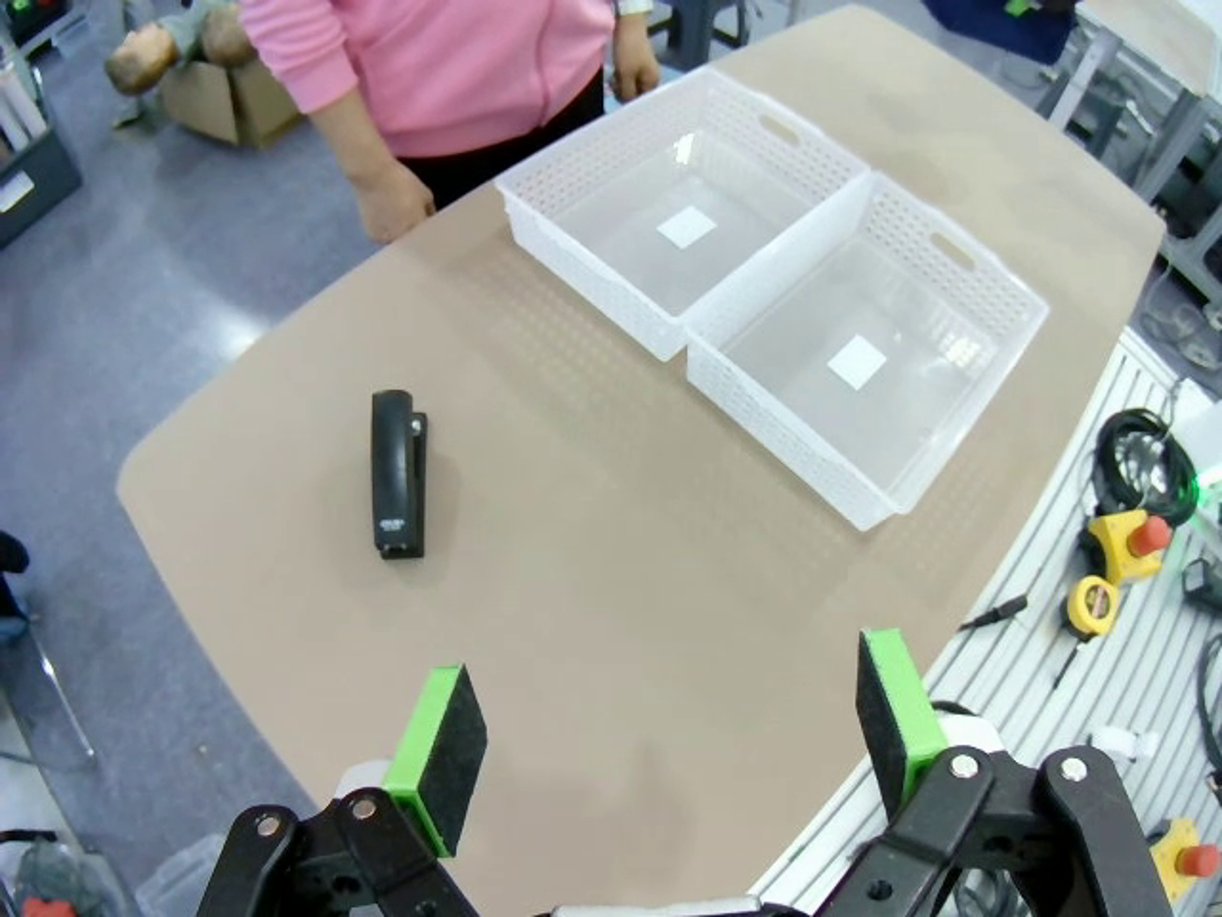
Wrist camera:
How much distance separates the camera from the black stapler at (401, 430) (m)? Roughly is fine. about 0.48 metres
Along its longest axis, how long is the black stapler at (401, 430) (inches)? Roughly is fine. about 5 inches
